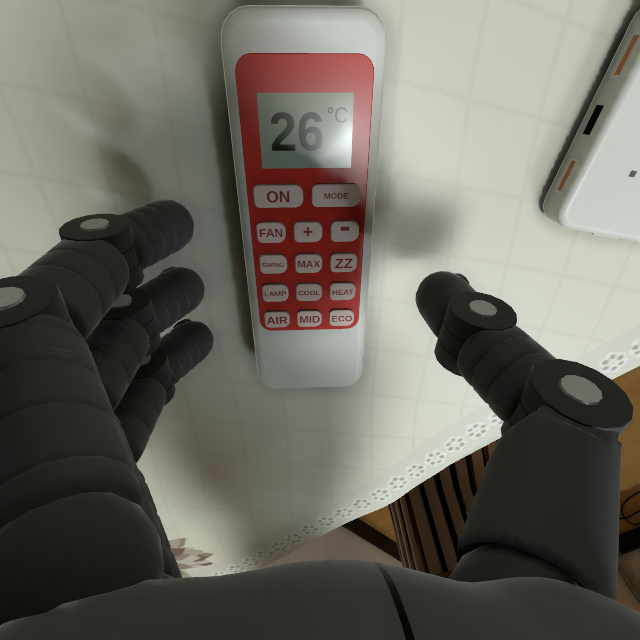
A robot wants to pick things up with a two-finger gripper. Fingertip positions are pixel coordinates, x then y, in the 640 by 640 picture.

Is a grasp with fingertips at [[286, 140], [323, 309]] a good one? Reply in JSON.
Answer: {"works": false, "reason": "too_narrow"}

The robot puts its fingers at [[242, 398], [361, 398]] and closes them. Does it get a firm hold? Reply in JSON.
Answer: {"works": false, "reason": "misses"}

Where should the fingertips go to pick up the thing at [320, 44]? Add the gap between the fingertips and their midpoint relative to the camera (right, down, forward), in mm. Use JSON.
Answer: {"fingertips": [[218, 236], [394, 233]], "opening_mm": 72, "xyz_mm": [-5, -35, 156]}

